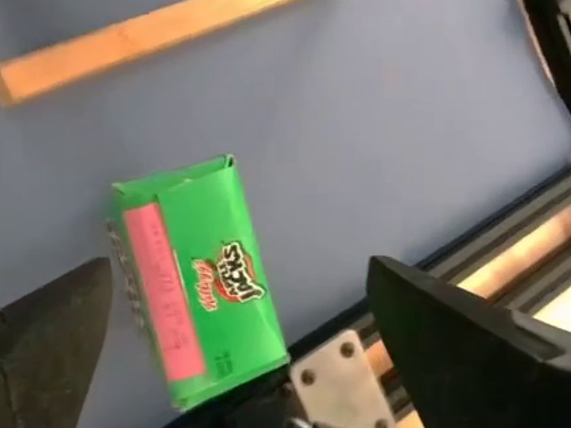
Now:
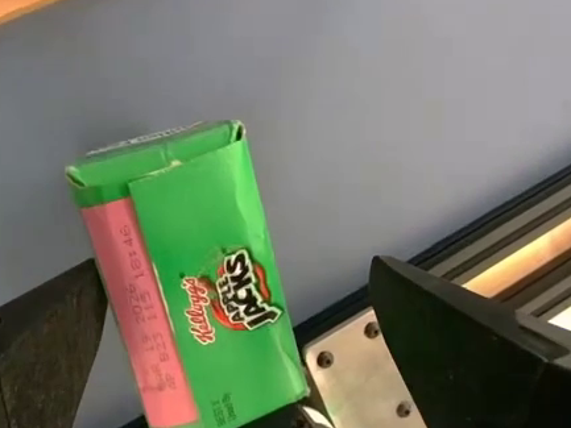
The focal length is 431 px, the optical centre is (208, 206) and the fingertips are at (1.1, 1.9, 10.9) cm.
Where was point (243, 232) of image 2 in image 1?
[235, 229]
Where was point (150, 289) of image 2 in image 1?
[171, 268]
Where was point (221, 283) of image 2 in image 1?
[221, 266]
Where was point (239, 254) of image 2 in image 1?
[233, 245]
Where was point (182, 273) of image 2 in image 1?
[193, 256]
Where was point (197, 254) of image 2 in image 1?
[203, 243]
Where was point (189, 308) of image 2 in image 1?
[198, 283]
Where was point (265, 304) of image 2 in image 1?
[253, 284]
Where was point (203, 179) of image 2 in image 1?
[207, 191]
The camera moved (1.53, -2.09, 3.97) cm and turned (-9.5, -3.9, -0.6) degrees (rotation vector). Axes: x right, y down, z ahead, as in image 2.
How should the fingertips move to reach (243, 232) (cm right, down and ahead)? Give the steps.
Match in image 1: (235, 229)
Lens distortion: small
Without the rotation = (235, 229) rotated by (9.5, 3.9, 0.6) degrees = (265, 158)
Parallax in y = 158 - 232 = -74 px
Pixels from centre = 158 - 206 = -48 px
Depth = (focal length * move down - pixels from centre * move ahead) / parallax = (431 * (-2.09) - (-48) * 3.97) / (-74) = (-900.79 - (-190.56)) / (-74) = -710.23 / (-74) = 9.6 cm
Right of the camera = (x - centre x) * depth / focal length = (243 - 208) * 9.6 / 431 = 0.8 cm
Down from the camera = (y - centre y) * depth / focal length = (232 - 206) * 9.6 / 431 = 0.6 cm
From the fingertips = (right, down, depth) - fingertips = (0.8, 0.6, 9.6) - (1.1, 1.9, 10.9) = (-0.3, -1.3, -1.3) cm
Is that point where the fingertips would close? maybe
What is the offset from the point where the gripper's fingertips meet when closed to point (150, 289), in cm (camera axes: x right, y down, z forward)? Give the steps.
Match in image 1: (171, 268)
Lens distortion: small
Without the rotation = (171, 268) rotated by (9.5, 3.9, 0.6) degrees = (200, 196)
Parallax in y = 196 - 289 = -93 px
Pixels from centre = 196 - 206 = -10 px
Depth = (focal length * move down - pixels from centre * move ahead) / parallax = (431 * (-2.09) - (-10) * 3.97) / (-93) = (-900.79 - (-39.7)) / (-93) = -861.09 / (-93) = 9.3 cm
Right of the camera = (x - centre x) * depth / focal length = (150 - 208) * 9.3 / 431 = -1.3 cm
Down from the camera = (y - centre y) * depth / focal length = (289 - 206) * 9.3 / 431 = 1.8 cm
From the fingertips = (right, down, depth) - fingertips = (-1.3, 1.8, 9.3) - (1.1, 1.9, 10.9) = (-2.4, -0.1, -1.6) cm
Is that point where the fingertips would close? maybe
